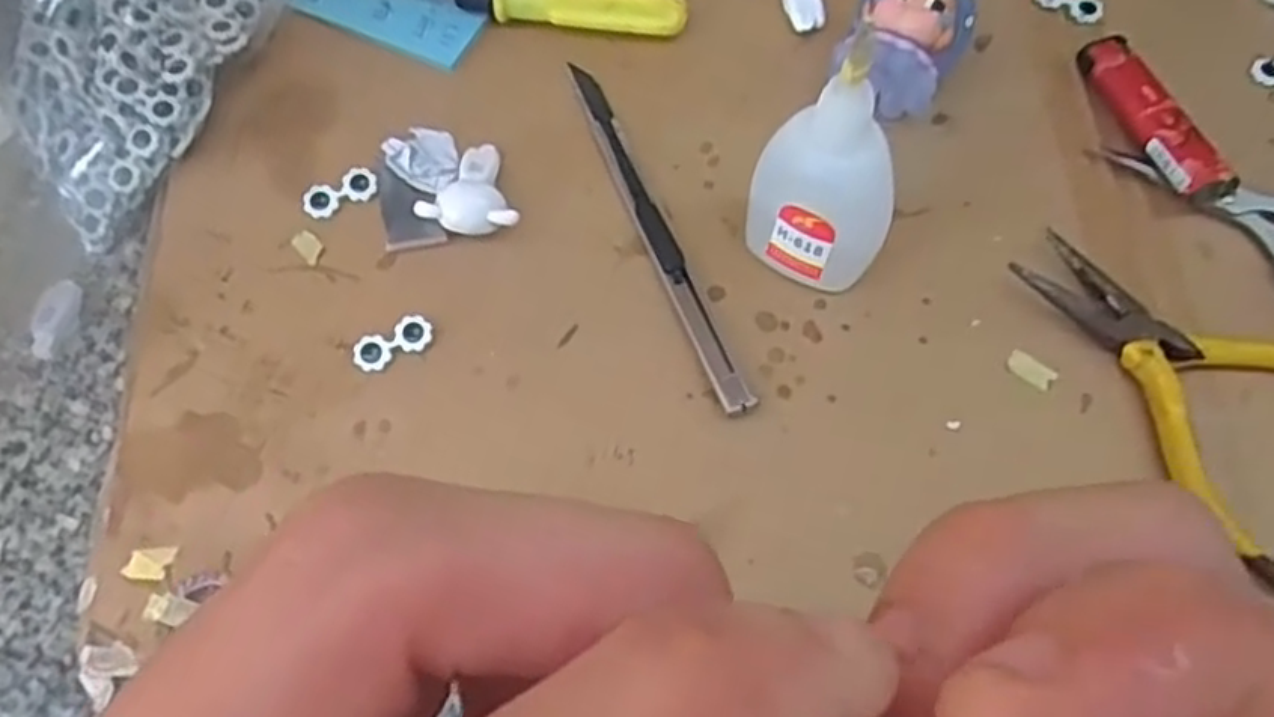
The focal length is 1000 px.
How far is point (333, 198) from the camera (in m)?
0.353
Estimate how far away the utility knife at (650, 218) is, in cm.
34.6
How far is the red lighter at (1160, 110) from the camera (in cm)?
35.3
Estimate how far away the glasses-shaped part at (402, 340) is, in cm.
32.9
